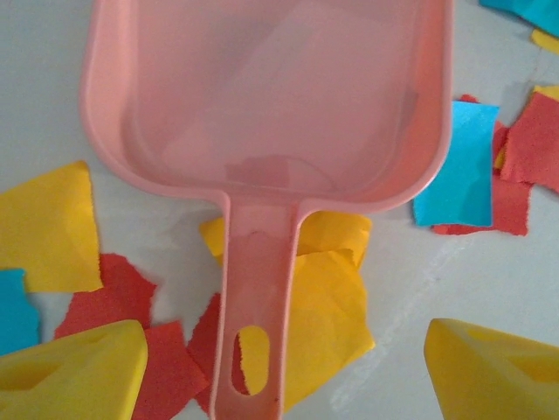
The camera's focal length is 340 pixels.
1. What depth would a depth sensor at the camera report for the surface at 424,398?
16.1 cm
2. Quick one: depth of the surface at 196,343?
15.3 cm
3. Where along the depth axis is the surface at 132,182, counting from the camera?
14.7 cm
4. What's the distance between the surface at 424,398 and the table near 437,289?
5.2 cm
5. distance from camera to the table near 437,289?
16.0 cm
